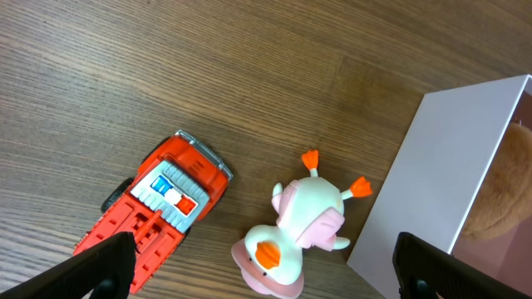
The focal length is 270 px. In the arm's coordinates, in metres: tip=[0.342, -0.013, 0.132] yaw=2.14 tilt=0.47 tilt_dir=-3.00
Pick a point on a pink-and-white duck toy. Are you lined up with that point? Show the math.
Pink-and-white duck toy: at (307, 203)
Spot straight below the gripper: (230, 183)
Offset right in the picture ≈ 0.056 m
Offset up in the picture ≈ -0.011 m
Picture right, in the arm's axes = (cos(yaw), sin(yaw)) = (cos(2.14), sin(2.14)) = (-0.539, 0.842)
Picture up, in the arm's axes = (-sin(yaw), cos(yaw)) = (-0.842, -0.539)
Move = offset right × picture right + offset up × picture up = 0.056 × (-0.539, 0.842) + (-0.011) × (-0.842, -0.539) = (-0.021, 0.053) m
Goal = tip + move = (0.342, -0.013) + (-0.021, 0.053) = (0.321, 0.040) m
Length of the move = √((-0.021)² + 0.053²) = 0.057 m
Lined up (within 0.02 m)? 0.057 ≥ 0.02, so no
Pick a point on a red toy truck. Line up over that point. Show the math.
Red toy truck: at (160, 200)
Spot straight below the gripper: (230, 183)
Offset right in the picture ≈ -0.047 m
Offset up in the picture ≈ 0.002 m
Picture right, in the arm's axes = (cos(yaw), sin(yaw)) = (cos(2.14), sin(2.14)) = (-0.539, 0.842)
Picture up, in the arm's axes = (-sin(yaw), cos(yaw)) = (-0.842, -0.539)
Move = offset right × picture right + offset up × picture up = -0.047 × (-0.539, 0.842) + 0.002 × (-0.842, -0.539) = (0.024, -0.041) m
Goal = tip + move = (0.342, -0.013) + (0.024, -0.041) = (0.366, -0.054) m
Length of the move = √(0.024² + (-0.041)²) = 0.048 m
Lined up already (within 0.02 m)? 0.048 ≥ 0.02, so no
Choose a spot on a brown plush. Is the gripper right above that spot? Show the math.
Brown plush: at (501, 208)
Spot straight below the gripper: (230, 183)
Offset right in the picture ≈ 0.205 m
Offset up in the picture ≈ -0.014 m
Picture right, in the arm's axes = (cos(yaw), sin(yaw)) = (cos(2.14), sin(2.14)) = (-0.539, 0.842)
Picture up, in the arm's axes = (-sin(yaw), cos(yaw)) = (-0.842, -0.539)
Move = offset right × picture right + offset up × picture up = 0.205 × (-0.539, 0.842) + (-0.014) × (-0.842, -0.539) = (-0.099, 0.180) m
Goal = tip + move = (0.342, -0.013) + (-0.099, 0.180) = (0.243, 0.167) m
Length of the move = √((-0.099)² + 0.180²) = 0.205 m
Lined up (within 0.02 m)? 0.205 ≥ 0.02, so no
